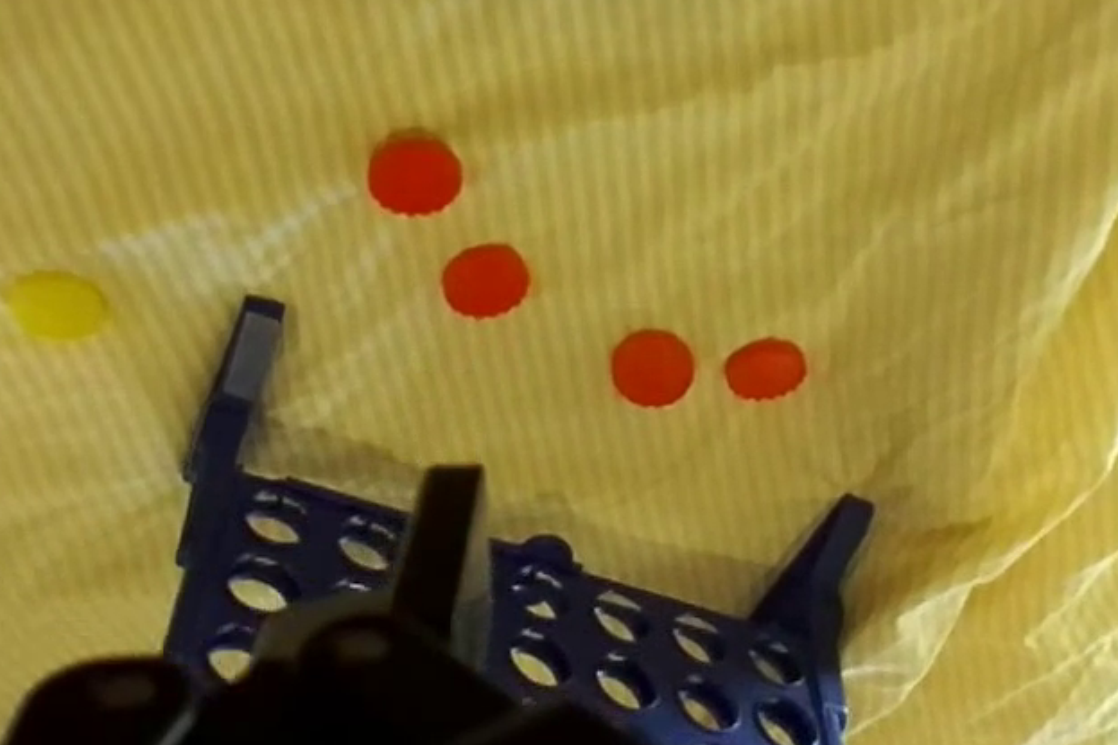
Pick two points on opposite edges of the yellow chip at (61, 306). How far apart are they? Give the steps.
Physical span ≈ 3.6 cm
Endpoints: (6, 306), (110, 306)
Span in pixels = 110 − 6 = 104 px
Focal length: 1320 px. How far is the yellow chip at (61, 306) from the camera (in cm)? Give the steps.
Depth = focal length × physical span ÷ span in pixels = 1320 × 3.6 ÷ 104 = 45.7 cm
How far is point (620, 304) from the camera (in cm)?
50.1
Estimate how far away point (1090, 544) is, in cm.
56.2
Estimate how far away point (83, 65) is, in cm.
42.5
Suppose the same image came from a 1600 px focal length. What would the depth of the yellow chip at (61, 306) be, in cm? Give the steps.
Depth = focal length × physical span ÷ span in pixels = 1600 × 3.6 ÷ 104 = 55.4 cm
